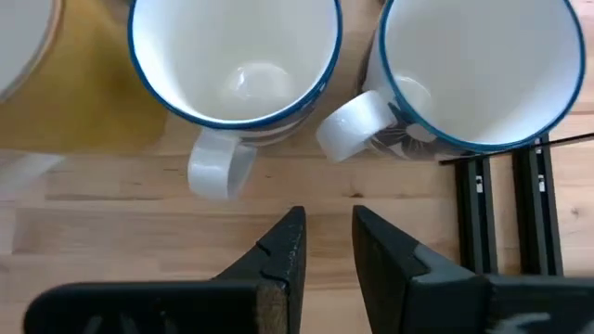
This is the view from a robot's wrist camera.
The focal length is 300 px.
Query: Approaching the handle seen at 364,116 to sweep it over to the cup seen at 234,58: come at it from the right or left, in camera terms?
Result: Right.
Query: If detections are sorted by top-left-origin y in descending order, which comes first, the cup seen at 234,58 or the handle seen at 364,116?
Result: The handle.
Query: If the handle seen at 364,116 and the cup seen at 234,58 are sorted by x with reverse=True, which ends up last, the cup seen at 234,58 or the handle seen at 364,116?
Result: The cup.
Query: Using a depth slice that isolates whichever of the handle seen at 364,116 and the cup seen at 234,58 is nearer, would the slice exclude the cup seen at 234,58?
Result: Yes.
Query: If you set aside whichever of the cup seen at 234,58 and the handle seen at 364,116 is farther from the camera, is the cup seen at 234,58 what remains?
Result: No.
